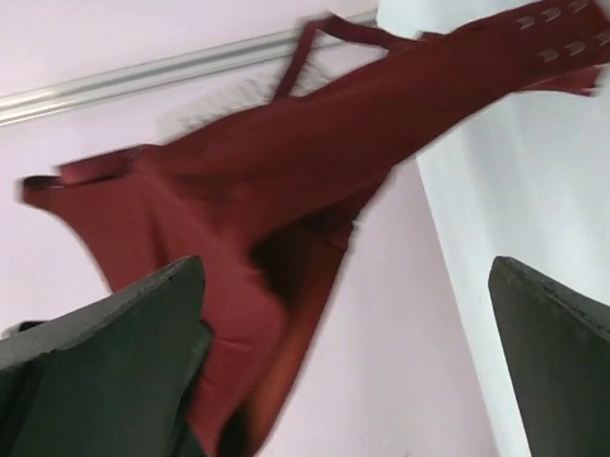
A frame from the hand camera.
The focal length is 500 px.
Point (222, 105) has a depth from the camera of 28.3 in.
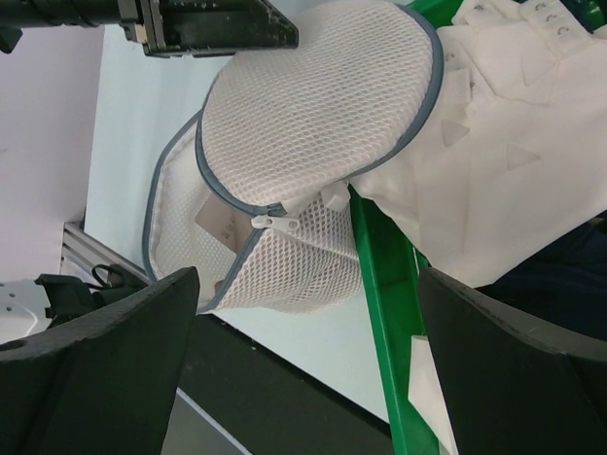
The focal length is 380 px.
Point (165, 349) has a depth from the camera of 4.6 in.
